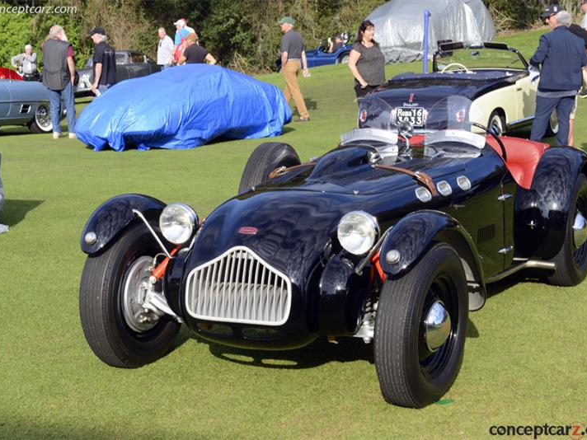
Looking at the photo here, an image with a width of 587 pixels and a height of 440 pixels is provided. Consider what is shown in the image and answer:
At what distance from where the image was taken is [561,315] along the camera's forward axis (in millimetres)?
5465

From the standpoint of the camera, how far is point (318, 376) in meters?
4.54

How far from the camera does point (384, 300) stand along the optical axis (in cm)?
402

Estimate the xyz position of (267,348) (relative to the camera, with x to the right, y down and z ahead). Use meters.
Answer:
(-0.12, 0.62, 4.25)

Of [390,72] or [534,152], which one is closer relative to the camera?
[534,152]

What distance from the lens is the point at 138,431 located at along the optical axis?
394 centimetres

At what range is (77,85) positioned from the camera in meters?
25.6

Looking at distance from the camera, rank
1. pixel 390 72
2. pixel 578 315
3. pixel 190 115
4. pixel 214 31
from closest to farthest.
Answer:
pixel 578 315 < pixel 190 115 < pixel 390 72 < pixel 214 31

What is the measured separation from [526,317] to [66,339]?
109 inches

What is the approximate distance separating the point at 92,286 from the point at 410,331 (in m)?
1.66

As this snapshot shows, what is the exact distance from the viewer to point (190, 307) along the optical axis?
4.29 metres

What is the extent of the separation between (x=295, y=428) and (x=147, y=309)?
1201 mm

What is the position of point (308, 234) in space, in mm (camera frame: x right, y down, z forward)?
(74, 70, 4293)

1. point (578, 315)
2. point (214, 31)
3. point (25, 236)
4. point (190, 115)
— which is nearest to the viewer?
point (578, 315)

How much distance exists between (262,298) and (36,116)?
14.1m

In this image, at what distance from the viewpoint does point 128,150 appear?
553 inches

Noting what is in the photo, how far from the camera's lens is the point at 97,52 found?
16809 millimetres

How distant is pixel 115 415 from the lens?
4123 millimetres

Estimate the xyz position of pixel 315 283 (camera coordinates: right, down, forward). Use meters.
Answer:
(0.10, 0.29, 4.13)

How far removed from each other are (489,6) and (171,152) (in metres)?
24.7

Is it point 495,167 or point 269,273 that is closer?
point 269,273

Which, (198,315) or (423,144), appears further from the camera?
(423,144)

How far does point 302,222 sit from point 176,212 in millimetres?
732
